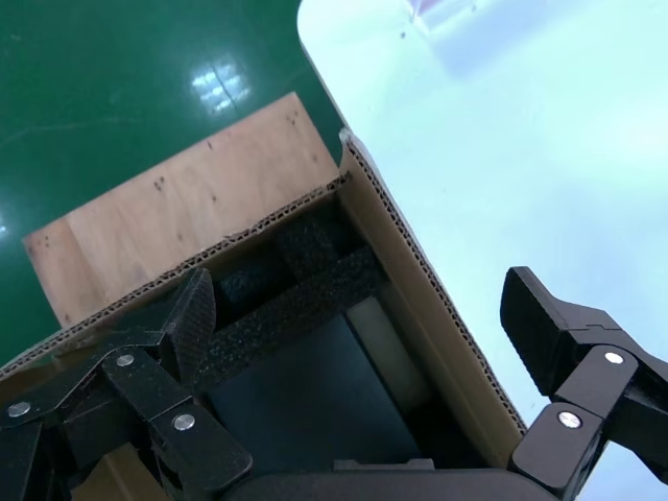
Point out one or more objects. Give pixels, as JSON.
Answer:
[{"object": "wooden board", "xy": [182, 209]}]

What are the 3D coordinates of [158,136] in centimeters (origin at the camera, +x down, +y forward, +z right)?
(-10.7, 42.0, -16.4)

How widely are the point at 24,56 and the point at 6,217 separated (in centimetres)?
15.0

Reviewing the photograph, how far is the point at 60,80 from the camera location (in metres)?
0.42

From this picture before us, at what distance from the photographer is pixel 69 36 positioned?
0.41 metres

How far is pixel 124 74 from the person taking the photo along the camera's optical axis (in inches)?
16.53

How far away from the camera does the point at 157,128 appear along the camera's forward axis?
1.378 feet

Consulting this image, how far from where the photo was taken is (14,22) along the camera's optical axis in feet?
1.35

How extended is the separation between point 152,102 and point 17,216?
0.17 metres

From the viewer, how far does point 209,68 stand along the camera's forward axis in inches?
16.65

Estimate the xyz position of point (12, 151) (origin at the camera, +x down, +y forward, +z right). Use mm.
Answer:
(-92, 412, -300)

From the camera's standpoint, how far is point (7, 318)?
16.33 inches

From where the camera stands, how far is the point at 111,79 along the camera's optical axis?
419 millimetres

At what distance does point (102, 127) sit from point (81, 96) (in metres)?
0.04

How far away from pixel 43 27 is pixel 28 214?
17.4 centimetres
